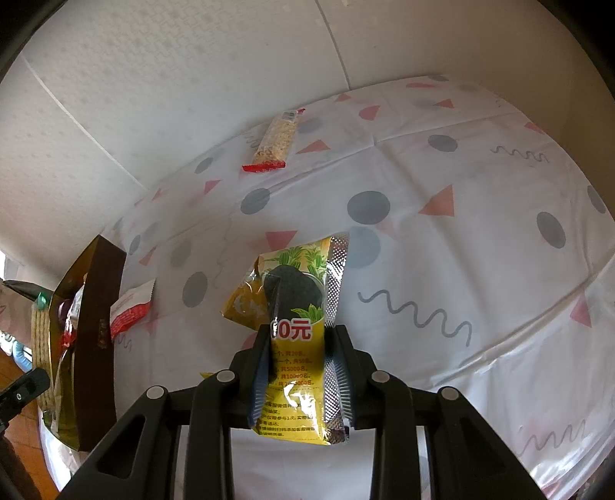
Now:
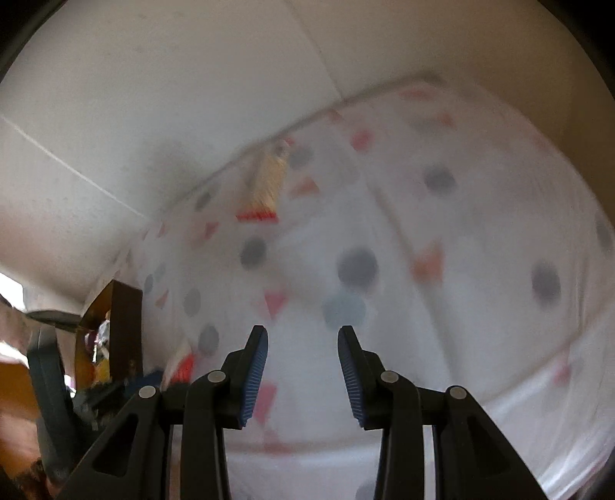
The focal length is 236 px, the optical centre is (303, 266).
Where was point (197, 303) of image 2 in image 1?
[186, 253]
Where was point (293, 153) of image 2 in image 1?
[302, 122]
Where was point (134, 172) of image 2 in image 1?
[140, 132]
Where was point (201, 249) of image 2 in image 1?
[199, 203]
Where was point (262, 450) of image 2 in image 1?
hidden
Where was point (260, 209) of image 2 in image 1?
[268, 160]
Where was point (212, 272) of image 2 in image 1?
[208, 222]
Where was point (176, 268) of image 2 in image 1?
[168, 224]
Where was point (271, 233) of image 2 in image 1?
[276, 181]
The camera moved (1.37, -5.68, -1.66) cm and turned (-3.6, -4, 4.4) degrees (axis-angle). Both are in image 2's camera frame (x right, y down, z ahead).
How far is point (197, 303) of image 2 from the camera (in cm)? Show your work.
Same point in image 1: (186, 253)
Lens distortion: too large to triangulate
Depth ≈ 22.9 cm
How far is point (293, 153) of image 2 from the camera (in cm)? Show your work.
Same point in image 1: (302, 122)
Lens distortion: too large to triangulate
Depth ≈ 24.8 cm
